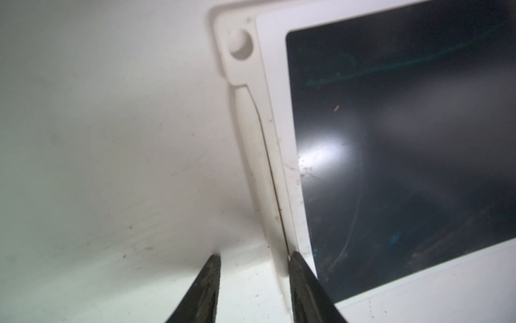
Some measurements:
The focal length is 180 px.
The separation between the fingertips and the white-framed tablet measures 3.4 inches.
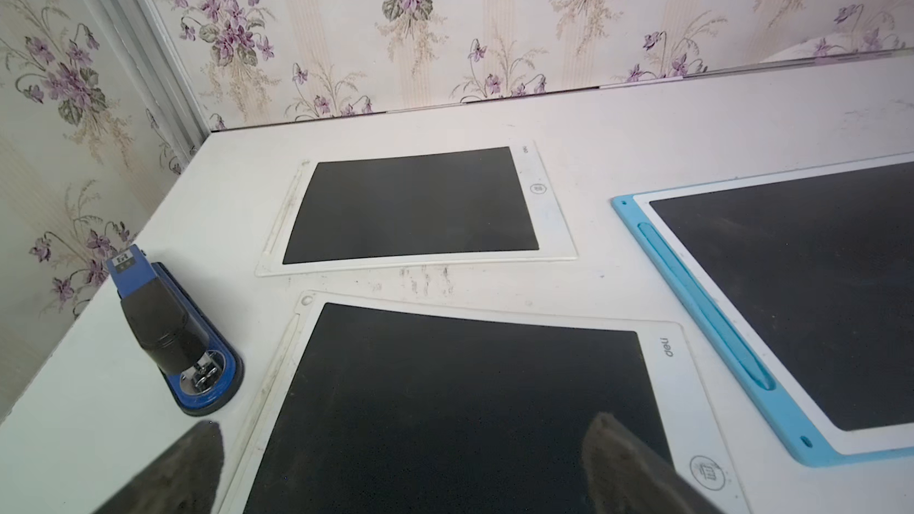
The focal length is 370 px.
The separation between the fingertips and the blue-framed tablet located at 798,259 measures 11.7 inches.
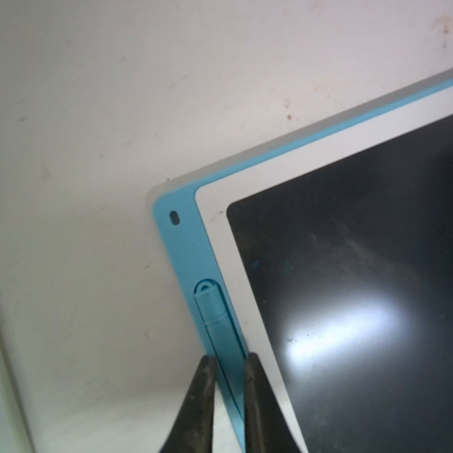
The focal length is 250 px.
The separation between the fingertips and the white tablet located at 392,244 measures 2.9 inches.
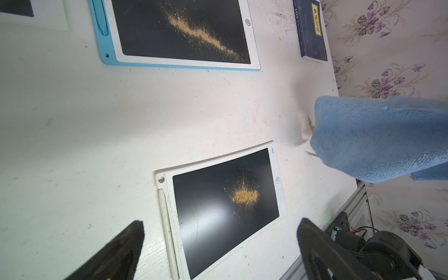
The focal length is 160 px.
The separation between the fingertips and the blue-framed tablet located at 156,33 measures 9.9 inches.
